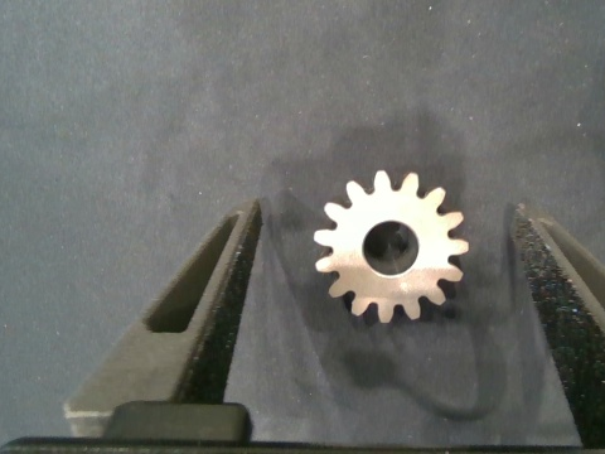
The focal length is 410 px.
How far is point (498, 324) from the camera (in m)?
0.139
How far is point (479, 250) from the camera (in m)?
0.135
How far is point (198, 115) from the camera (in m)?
0.130
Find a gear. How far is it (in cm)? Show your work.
Location: (391, 244)
Opposite edges: (350, 206), (444, 299)
Apparent span = sqrt((444 - 350)^2 + (299 - 206)^2) = 132 px
True span: about 3.8 cm
Distance from the camera = focal length * true span / apparent span = 410 * 3.8 / 132 = 11.8 cm
